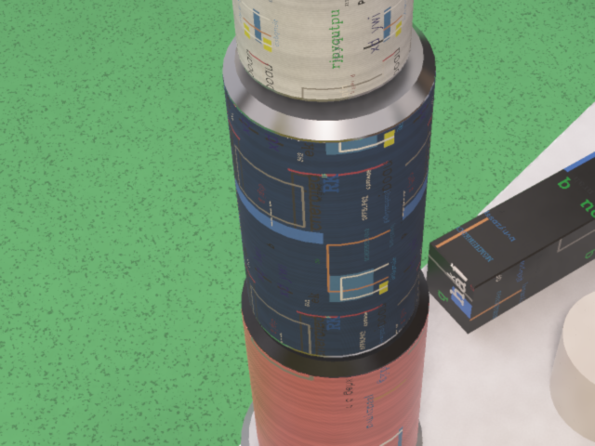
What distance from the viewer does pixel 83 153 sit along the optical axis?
1.701 metres

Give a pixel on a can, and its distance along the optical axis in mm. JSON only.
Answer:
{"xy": [333, 204], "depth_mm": 348}

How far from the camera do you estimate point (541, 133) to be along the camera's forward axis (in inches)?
66.74

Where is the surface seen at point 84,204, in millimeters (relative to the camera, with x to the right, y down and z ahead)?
(-310, -26, 1634)

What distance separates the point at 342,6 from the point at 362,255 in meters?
0.099

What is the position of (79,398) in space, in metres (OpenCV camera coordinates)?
(-0.276, 0.222, 1.423)

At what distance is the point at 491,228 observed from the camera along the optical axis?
1.936 feet

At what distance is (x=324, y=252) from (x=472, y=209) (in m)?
1.260

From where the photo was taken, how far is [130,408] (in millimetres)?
1411

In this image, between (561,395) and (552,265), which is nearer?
(561,395)

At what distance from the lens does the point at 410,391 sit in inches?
17.86

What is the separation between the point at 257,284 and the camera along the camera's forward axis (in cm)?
40.3

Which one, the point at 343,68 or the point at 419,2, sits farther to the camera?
the point at 419,2

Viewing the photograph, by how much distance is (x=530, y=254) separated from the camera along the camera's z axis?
1.896ft

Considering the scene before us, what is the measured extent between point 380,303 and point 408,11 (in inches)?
4.57

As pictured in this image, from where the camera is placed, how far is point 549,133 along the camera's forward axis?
1695mm

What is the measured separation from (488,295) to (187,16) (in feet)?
4.619

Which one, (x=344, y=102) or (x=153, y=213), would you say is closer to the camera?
(x=344, y=102)
